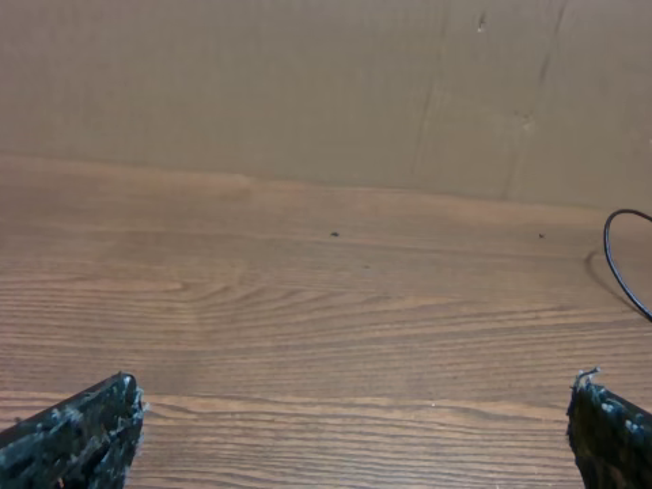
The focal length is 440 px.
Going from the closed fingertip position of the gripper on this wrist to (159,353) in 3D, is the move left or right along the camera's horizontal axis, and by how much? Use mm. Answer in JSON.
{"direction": "left", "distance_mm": 125}

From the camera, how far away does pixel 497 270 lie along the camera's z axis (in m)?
0.461

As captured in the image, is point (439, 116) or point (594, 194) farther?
point (594, 194)

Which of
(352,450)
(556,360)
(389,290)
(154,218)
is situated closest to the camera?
(352,450)

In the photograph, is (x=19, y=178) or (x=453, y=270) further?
(x=19, y=178)

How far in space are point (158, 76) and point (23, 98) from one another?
16.7 cm

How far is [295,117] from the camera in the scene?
58.0 centimetres

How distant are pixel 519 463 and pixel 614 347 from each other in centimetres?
17.4

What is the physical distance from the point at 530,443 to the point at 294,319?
19.7 cm

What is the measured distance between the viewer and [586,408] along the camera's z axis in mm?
86

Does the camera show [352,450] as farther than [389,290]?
No

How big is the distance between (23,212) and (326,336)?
1.156 ft

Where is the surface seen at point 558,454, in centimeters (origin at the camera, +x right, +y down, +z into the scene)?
(15.3, 13.8, 27.6)

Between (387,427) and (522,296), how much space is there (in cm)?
21.9

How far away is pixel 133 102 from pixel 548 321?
1.770ft

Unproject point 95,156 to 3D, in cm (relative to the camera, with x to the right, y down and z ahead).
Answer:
(-30.1, -11.5, 60.4)

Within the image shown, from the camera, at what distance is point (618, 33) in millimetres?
527

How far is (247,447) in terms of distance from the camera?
0.268m

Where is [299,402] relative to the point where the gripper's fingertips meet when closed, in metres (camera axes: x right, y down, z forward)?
(-0.024, 0.072, 0.202)

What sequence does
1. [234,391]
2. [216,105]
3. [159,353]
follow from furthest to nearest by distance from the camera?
1. [216,105]
2. [159,353]
3. [234,391]

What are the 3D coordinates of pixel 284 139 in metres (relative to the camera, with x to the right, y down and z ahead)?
(-0.054, -0.140, 0.594)

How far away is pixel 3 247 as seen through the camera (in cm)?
42.2

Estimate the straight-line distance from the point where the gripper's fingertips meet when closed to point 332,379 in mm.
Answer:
231

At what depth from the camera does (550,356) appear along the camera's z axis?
35.5 cm

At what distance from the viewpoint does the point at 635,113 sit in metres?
0.577

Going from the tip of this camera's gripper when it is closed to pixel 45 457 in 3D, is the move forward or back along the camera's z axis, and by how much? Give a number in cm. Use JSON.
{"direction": "back", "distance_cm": 2.5}

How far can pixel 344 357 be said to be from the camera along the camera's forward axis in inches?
13.23
